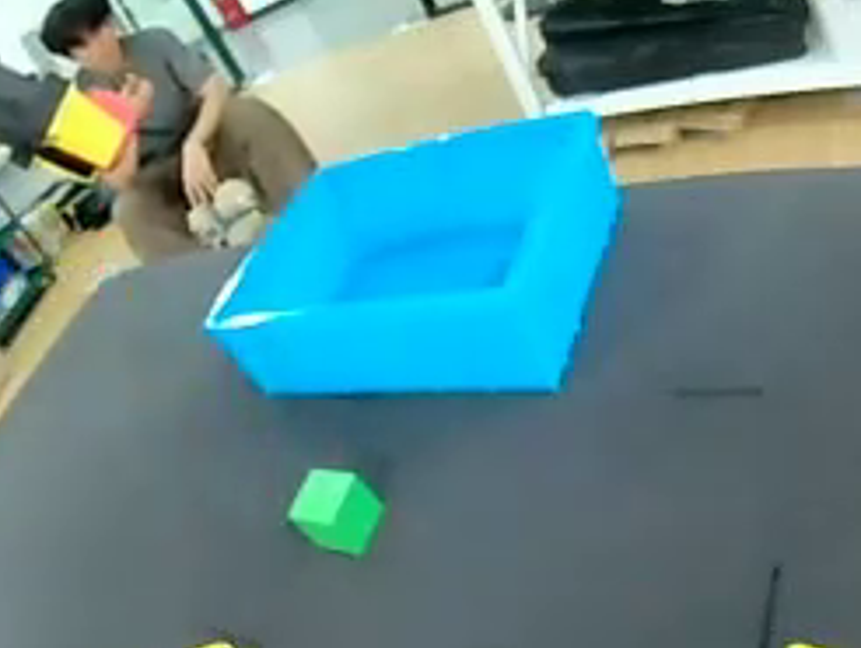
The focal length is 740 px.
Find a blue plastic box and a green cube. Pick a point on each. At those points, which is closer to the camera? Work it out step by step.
Blue plastic box: at (428, 267), depth: about 50.6 cm
Green cube: at (337, 513), depth: about 35.0 cm
Comparison: 35.0 < 50.6
Answer: green cube
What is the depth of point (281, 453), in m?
0.442
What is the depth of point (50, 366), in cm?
68.9
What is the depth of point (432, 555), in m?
0.347
